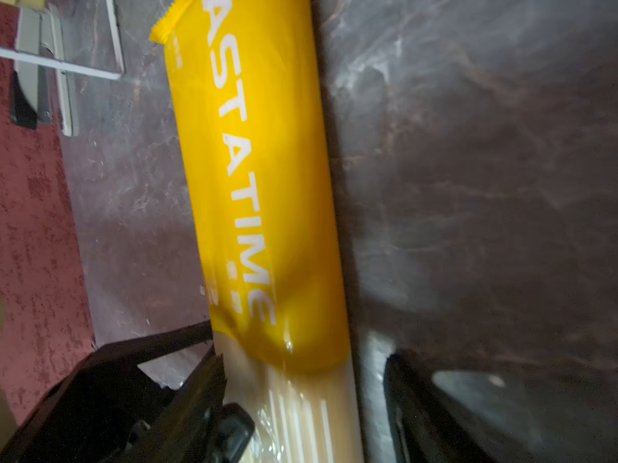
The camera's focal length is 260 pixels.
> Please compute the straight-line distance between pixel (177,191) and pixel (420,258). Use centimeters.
About 17.1 cm, straight-line.
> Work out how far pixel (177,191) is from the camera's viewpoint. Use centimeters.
Roughly 18.7 cm.
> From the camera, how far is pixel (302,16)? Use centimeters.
About 8.8 cm.
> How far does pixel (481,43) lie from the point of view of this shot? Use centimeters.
Maybe 6.7 cm.
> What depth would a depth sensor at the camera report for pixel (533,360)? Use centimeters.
It's about 7.1 cm away.
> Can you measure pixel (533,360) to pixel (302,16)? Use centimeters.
My estimate is 11.9 cm.
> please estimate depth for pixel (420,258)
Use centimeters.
The depth is 8.5 cm.
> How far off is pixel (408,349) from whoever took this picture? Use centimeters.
Close to 9.3 cm.
